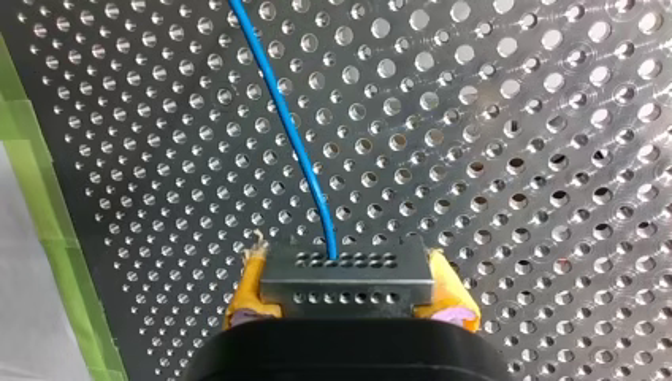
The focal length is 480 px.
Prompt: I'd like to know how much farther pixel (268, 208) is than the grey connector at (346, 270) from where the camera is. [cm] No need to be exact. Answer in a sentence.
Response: How much farther pixel (268, 208) is than the grey connector at (346, 270) from the camera: 19 cm.

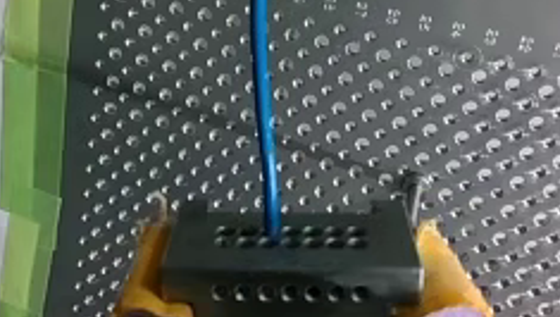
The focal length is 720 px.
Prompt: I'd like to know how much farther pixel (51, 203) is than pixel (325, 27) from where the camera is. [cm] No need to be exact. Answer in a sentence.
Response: How much farther pixel (51, 203) is than pixel (325, 27) from the camera: 9 cm.

